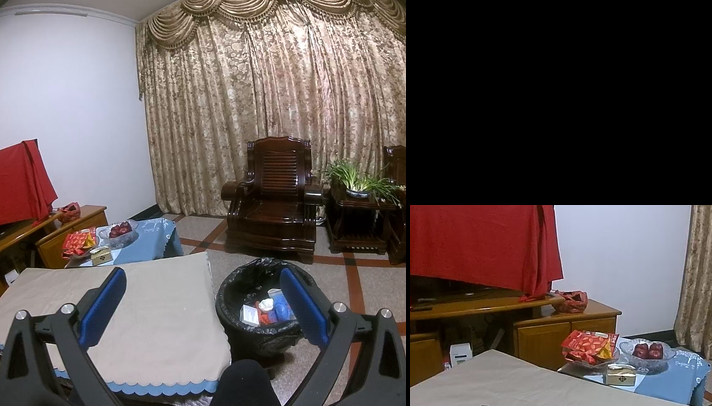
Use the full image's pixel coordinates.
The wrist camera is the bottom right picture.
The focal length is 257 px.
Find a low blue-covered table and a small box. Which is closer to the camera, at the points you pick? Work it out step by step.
Low blue-covered table: at (681, 377), depth ≈ 114.5 cm
Small box: at (621, 377), depth ≈ 102.4 cm
Compare the depths: 102.4 < 114.5
Closer: small box
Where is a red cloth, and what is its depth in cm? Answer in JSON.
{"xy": [465, 242], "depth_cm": 132.6}
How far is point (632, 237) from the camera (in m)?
2.36
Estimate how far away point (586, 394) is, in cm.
96.7
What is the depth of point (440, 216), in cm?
118.7
